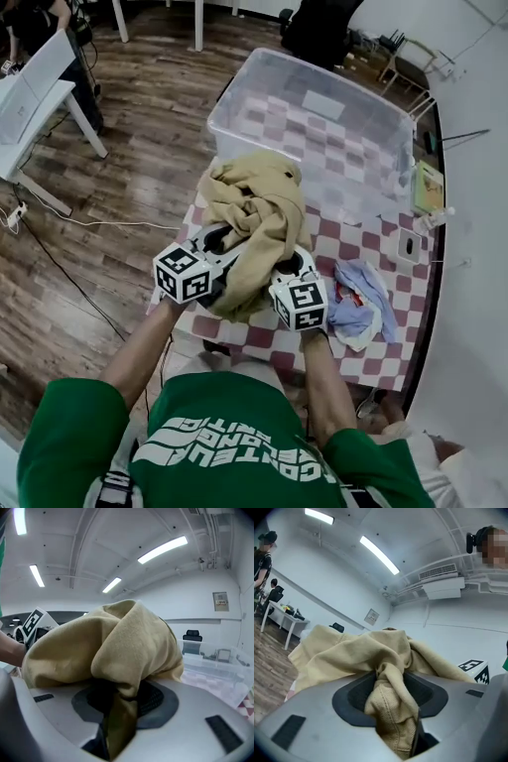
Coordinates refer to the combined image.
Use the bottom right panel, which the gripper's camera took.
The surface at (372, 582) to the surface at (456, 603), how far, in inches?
116.0 in
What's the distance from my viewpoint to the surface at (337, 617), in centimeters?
244.2 cm
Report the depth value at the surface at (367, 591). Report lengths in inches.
105.1 in
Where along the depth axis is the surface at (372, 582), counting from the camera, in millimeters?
2635 mm
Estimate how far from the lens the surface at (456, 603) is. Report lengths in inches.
49.7 in
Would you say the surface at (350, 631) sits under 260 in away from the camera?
yep
